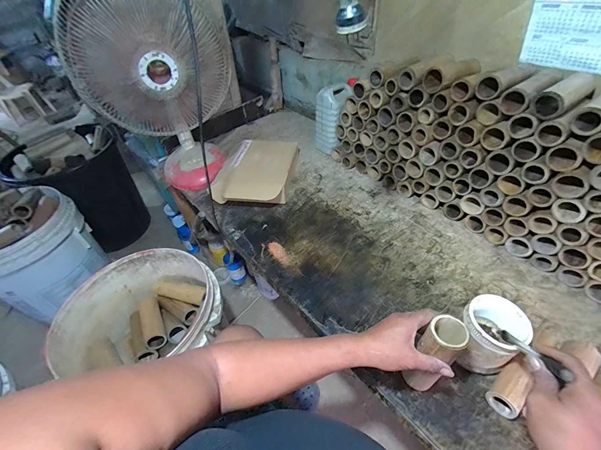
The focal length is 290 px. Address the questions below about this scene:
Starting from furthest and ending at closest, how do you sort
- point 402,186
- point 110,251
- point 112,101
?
point 110,251 > point 402,186 > point 112,101

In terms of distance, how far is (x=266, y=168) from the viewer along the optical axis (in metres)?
0.92

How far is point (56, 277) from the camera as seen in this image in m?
1.06

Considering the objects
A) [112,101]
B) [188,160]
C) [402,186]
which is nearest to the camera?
[112,101]

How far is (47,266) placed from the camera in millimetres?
1004

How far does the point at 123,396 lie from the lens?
0.26 metres

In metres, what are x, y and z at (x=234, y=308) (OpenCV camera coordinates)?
(-0.297, 0.378, 1.307)

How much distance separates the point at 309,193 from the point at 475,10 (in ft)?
2.14

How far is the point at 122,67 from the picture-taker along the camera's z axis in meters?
0.65

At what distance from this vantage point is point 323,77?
1223 millimetres

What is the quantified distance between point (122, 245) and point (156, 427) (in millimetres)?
1572

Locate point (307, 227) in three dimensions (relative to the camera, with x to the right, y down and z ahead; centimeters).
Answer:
(2.1, 0.8, 84.8)

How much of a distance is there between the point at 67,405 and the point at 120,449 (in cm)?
5.2

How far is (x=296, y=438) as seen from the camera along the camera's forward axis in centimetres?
36.2

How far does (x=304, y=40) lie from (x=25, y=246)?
1.26 m

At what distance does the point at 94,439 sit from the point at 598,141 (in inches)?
33.22

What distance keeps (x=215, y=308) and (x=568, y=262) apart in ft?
2.78

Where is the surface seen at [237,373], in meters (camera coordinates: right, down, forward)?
(-0.083, 0.198, 0.387)

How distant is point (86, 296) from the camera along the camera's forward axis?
0.81 meters

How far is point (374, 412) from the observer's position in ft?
3.08

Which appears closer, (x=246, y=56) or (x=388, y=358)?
(x=388, y=358)

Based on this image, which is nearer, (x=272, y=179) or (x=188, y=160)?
(x=272, y=179)

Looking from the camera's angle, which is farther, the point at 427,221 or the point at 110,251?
the point at 110,251
